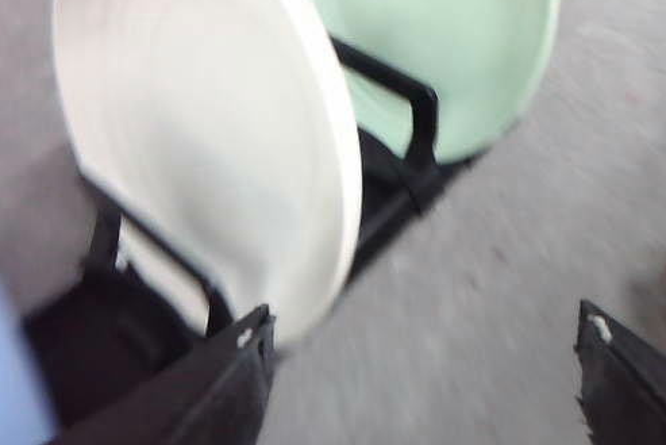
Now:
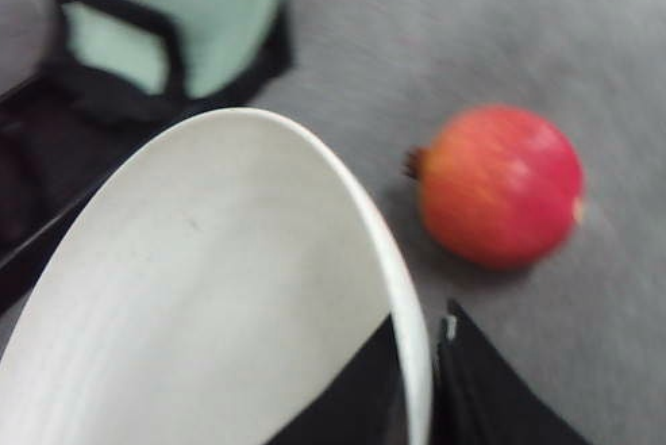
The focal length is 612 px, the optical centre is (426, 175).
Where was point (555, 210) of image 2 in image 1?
out of view
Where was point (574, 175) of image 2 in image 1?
out of view
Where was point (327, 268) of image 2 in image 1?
out of view
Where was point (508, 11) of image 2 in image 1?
out of view
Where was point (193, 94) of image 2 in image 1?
[439, 159]
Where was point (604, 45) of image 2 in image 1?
out of view
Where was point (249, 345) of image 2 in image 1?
out of view
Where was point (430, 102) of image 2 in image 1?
out of view
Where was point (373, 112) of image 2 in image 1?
[605, 185]
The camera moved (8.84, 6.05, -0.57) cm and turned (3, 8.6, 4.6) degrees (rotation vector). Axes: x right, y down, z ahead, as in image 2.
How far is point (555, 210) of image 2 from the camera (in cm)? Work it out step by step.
Same point in image 1: out of view, so can't triangulate
Estimated depth ≈ 27.6 cm
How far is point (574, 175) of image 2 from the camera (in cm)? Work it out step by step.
Same point in image 1: out of view, so can't triangulate
Estimated depth ≈ 28.5 cm
